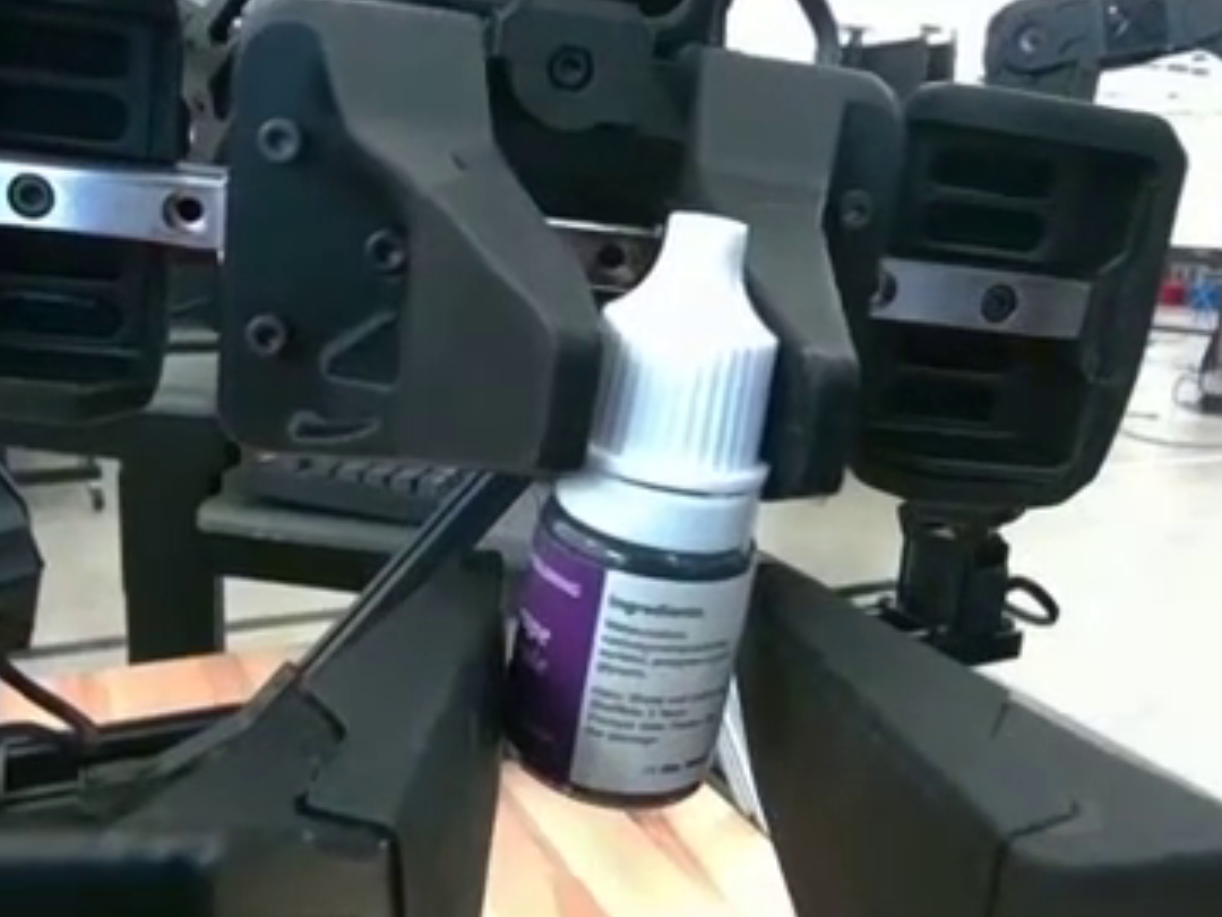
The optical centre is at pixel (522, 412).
so where's the small bottle relative to the camera? x, y, z please, in metres, axes x right, y down, z forward. 0.009, 0.009, 0.083
